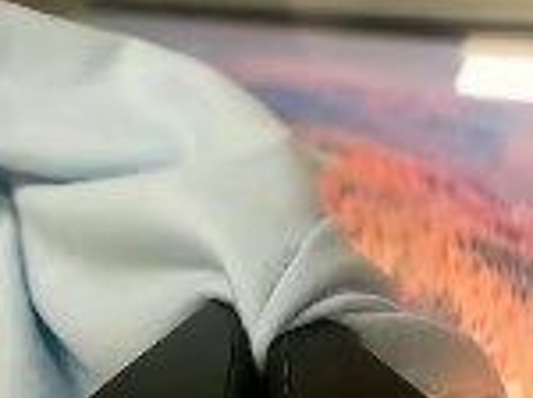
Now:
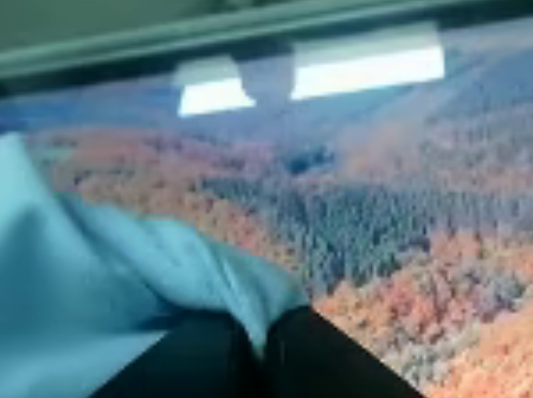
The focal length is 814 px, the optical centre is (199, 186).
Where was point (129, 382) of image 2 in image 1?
on the gripper
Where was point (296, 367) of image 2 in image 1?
on the gripper
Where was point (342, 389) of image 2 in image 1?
on the gripper
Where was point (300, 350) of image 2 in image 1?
on the gripper
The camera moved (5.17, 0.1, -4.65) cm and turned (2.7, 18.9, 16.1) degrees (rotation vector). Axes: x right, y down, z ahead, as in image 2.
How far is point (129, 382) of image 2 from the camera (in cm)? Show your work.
In image 1: it moves with the camera, so can't triangulate
Estimated depth ≈ 11.5 cm
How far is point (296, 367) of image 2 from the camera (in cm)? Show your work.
In image 1: it moves with the camera, so can't triangulate
Estimated depth ≈ 12.3 cm
